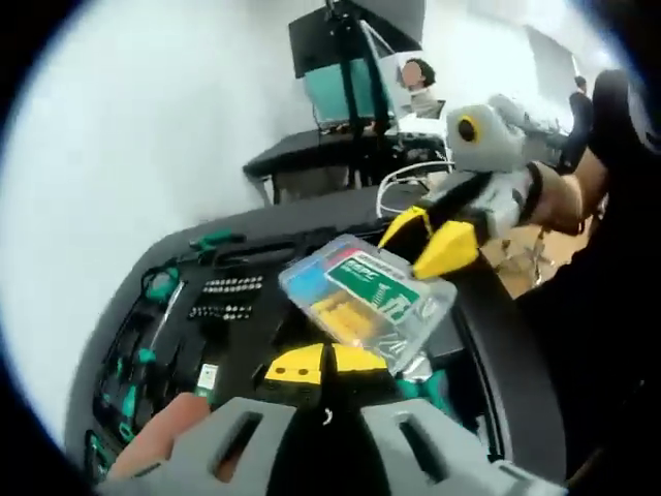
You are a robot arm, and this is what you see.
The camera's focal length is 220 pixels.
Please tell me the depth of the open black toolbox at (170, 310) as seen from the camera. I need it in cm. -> 18.9cm
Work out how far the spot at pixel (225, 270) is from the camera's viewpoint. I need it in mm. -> 229mm
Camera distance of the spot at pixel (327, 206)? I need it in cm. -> 38.1cm
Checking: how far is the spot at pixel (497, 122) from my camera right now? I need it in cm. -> 12.2cm
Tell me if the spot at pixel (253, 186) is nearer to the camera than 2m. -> yep
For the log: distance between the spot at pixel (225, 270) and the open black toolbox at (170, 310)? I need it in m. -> 0.085m
